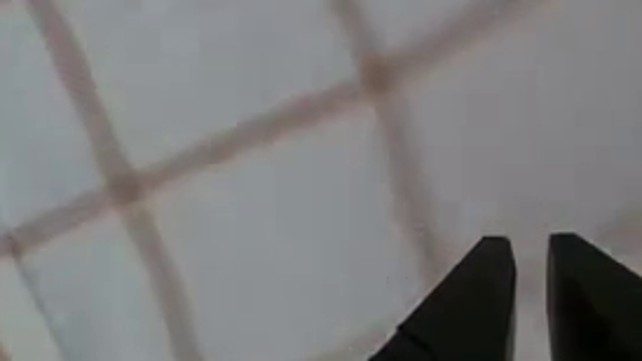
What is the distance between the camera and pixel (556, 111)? About 14.9 cm
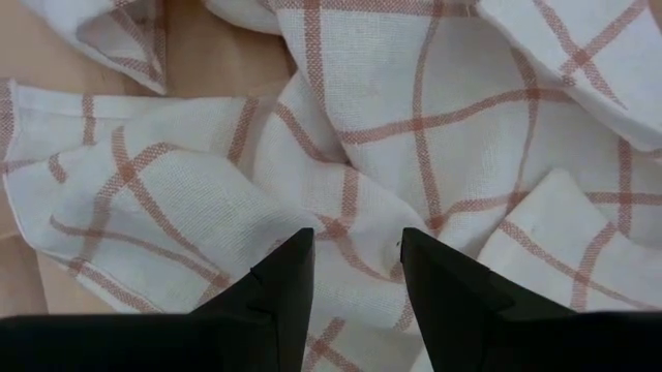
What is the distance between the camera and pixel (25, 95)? About 18.4 cm
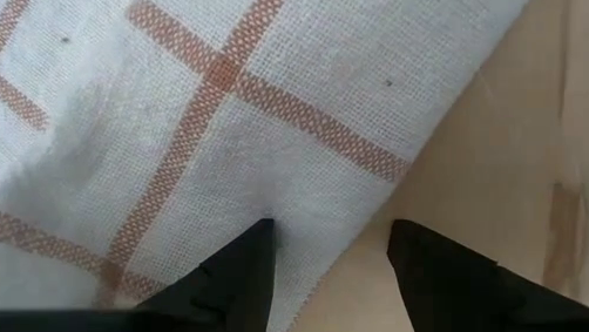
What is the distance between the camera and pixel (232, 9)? About 10.0 cm
